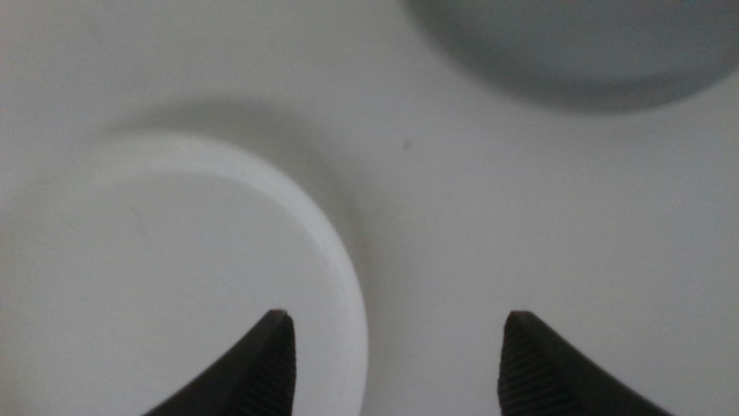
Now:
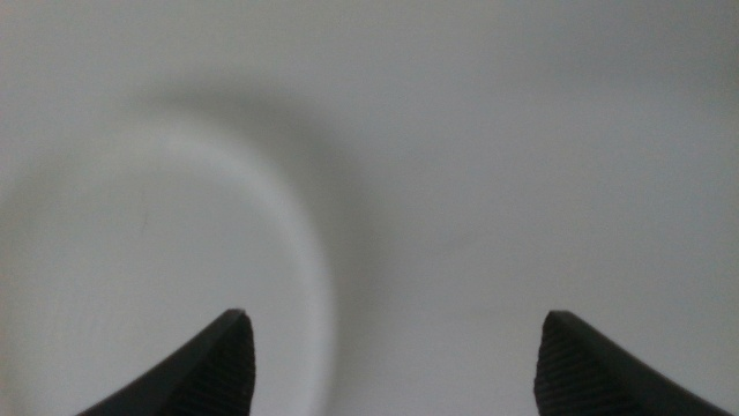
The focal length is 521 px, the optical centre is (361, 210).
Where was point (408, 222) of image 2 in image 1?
[90, 87]
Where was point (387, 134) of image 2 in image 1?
[63, 20]
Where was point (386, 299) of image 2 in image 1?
[82, 153]
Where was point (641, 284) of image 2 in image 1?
[273, 96]
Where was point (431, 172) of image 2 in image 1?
[103, 43]
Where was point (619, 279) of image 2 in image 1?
[257, 95]
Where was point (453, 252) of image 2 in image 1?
[130, 102]
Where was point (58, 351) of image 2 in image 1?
out of view
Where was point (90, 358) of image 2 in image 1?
out of view
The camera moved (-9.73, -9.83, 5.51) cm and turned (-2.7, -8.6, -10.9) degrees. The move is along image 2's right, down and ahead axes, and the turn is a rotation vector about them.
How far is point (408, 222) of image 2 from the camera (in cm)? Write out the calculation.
Match in image 1: (90, 87)
Lens distortion: small
With the camera's turn undone = (90, 87) rotated by (2.7, 8.6, 10.9) degrees = (208, 29)
Shift in x = 208 - 408 = -200 px
Pixels from centre = 208 - 361 = -153 px
Depth = (focal length * move right - pixels from centre * move ahead) / shift = (521 * (-9.73) - (-153) * 5.51) / (-200) = (-5069.33 - (-843.03)) / (-200) = -4226.3 / (-200) = 21.1 cm
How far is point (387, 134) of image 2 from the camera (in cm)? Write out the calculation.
Match in image 1: (63, 20)
Lens distortion: small
With the camera's turn undone = (63, 20) rotated by (2.7, 8.6, 10.9) degrees = (195, -39)
Shift in x = 195 - 387 = -192 px
Pixels from centre = 195 - 361 = -166 px
Depth = (focal length * move right - pixels from centre * move ahead) / shift = (521 * (-9.73) - (-166) * 5.51) / (-192) = (-5069.33 - (-914.66)) / (-192) = -4154.67 / (-192) = 21.6 cm
